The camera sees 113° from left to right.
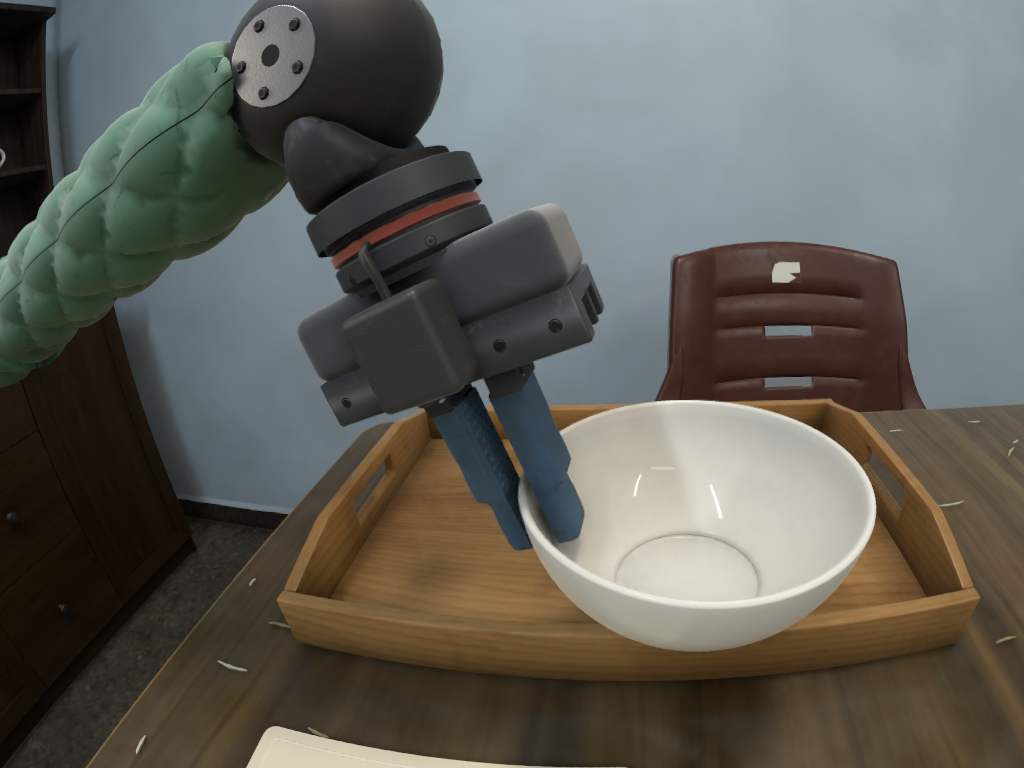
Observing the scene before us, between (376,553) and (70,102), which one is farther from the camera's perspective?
(70,102)

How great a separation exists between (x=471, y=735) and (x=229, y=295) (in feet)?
4.753

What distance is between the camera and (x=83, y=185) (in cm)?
17.4

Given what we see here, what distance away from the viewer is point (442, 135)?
1098 millimetres

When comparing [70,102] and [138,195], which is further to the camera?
[70,102]

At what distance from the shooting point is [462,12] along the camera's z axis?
0.974 meters

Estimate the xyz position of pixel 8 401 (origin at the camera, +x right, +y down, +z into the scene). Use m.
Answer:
(-1.271, 0.044, 0.871)

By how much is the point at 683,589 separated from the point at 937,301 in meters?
1.322

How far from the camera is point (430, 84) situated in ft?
0.554

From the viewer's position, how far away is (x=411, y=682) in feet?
0.936

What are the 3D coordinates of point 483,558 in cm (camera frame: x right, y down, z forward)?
(-2.2, 13.4, 38.4)

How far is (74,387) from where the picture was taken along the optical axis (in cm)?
110.0

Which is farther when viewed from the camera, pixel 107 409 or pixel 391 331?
pixel 107 409

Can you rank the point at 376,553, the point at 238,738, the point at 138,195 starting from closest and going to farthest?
the point at 138,195 → the point at 238,738 → the point at 376,553

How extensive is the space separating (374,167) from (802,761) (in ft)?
1.119

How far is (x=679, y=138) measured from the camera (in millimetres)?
1012

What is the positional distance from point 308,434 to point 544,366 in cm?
75.6

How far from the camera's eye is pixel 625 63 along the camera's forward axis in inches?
38.08

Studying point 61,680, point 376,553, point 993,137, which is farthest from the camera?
point 61,680

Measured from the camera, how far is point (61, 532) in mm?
1004

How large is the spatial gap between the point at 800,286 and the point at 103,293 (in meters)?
0.939

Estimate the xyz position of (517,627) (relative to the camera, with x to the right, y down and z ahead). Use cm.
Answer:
(0.3, 13.8, 27.2)

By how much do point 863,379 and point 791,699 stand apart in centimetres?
73.2
